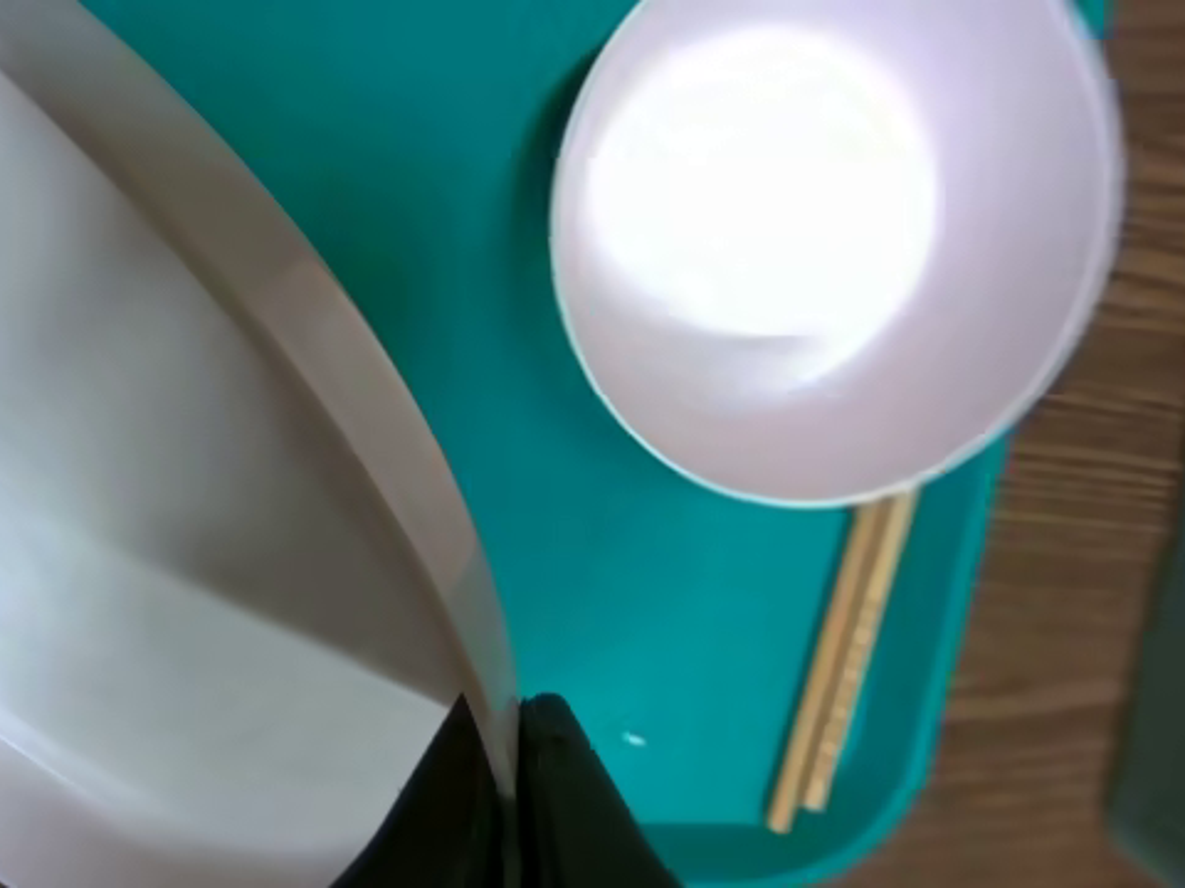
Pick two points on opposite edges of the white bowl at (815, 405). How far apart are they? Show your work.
Actual size ≈ 12.1 cm
Opposite edges: (554, 252), (1112, 252)
Size in the image = 1112 − 554 = 558 px
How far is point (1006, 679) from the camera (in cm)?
25.3
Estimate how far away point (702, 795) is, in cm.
25.2
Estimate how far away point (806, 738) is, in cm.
24.6
